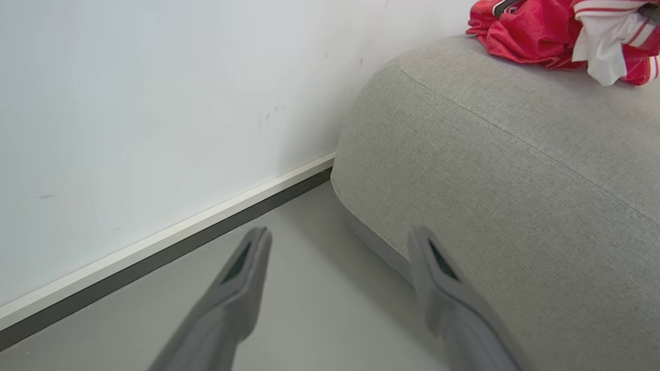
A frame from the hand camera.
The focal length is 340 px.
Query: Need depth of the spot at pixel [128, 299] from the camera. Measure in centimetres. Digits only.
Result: 47.7
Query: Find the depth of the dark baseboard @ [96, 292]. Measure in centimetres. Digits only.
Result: 45.6
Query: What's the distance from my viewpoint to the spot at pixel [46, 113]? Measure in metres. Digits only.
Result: 0.308
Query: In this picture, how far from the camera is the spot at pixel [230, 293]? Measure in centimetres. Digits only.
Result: 7.8
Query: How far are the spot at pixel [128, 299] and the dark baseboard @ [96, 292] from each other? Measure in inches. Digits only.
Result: 1.7
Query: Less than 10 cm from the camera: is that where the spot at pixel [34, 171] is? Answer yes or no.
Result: no
